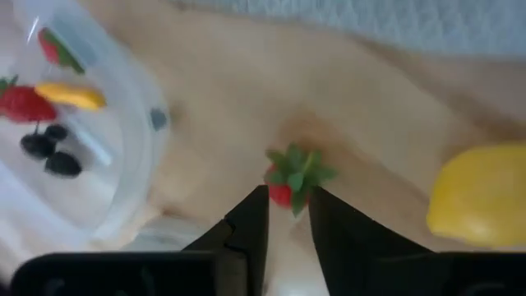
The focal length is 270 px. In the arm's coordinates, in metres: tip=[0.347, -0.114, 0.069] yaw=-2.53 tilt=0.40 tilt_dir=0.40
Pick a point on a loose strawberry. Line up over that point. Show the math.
Loose strawberry: pixel (289, 182)
Going straight down, the gripper lands at: (316, 162)
Gap right in the picture ≈ -0.011 m
Gap up in the picture ≈ -0.009 m
Picture right, in the arm's axes = (cos(yaw), sin(yaw)) = (cos(-2.53), sin(-2.53)) = (-0.819, -0.574)
Picture up, in the arm's axes = (-sin(yaw), cos(yaw)) = (0.574, -0.819)
Move = gap right · picture right + gap up · picture up = -0.011 · (-0.819, -0.574) + (-0.009) · (0.574, -0.819) = (0.004, 0.014) m
Goal = tip + move = (0.347, -0.114) + (0.004, 0.014) = (0.351, -0.100) m
Distance to move = √(0.004² + 0.014²) = 0.015 m
Already lined up (within 0.02 m)? 0.015 < 0.02, so yes
